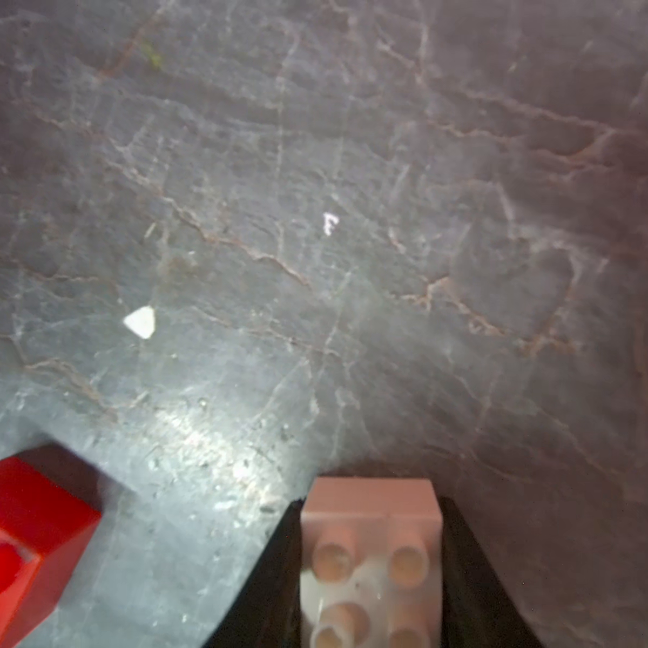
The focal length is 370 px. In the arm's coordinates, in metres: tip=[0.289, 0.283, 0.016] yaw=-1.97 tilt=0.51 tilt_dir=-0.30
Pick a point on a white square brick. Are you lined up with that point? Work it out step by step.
White square brick: pixel (370, 539)
Going straight down, the gripper lands at: (364, 525)
Gap right in the picture ≈ 0.002 m
Gap up in the picture ≈ 0.003 m
Picture right, in the arm's axes = (cos(yaw), sin(yaw)) = (cos(-1.97), sin(-1.97)) = (-0.389, -0.921)
Picture up, in the arm's axes = (-sin(yaw), cos(yaw)) = (0.921, -0.389)
Move = gap right × picture right + gap up × picture up = 0.002 × (-0.389, -0.921) + 0.003 × (0.921, -0.389) = (0.002, -0.003) m
Goal = tip + move = (0.289, 0.283) + (0.002, -0.003) = (0.291, 0.280) m
Distance to move = √(0.002² + (-0.003)²) = 0.004 m
Lined up (within 0.02 m)? 0.004 < 0.02, so yes
